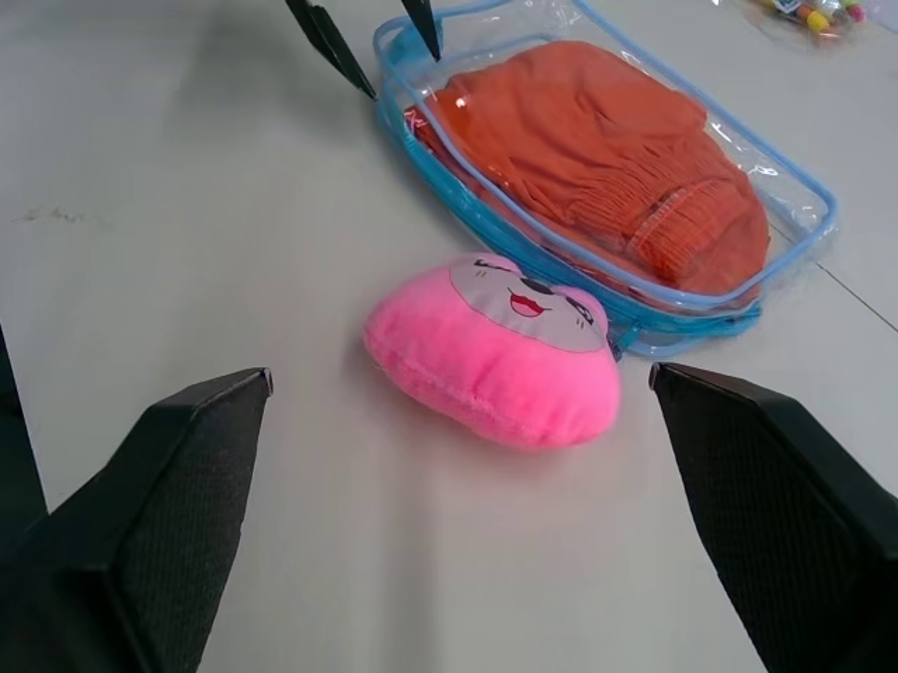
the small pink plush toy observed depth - 17.9 cm
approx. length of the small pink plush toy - 8.9 cm
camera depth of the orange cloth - 29.7 cm
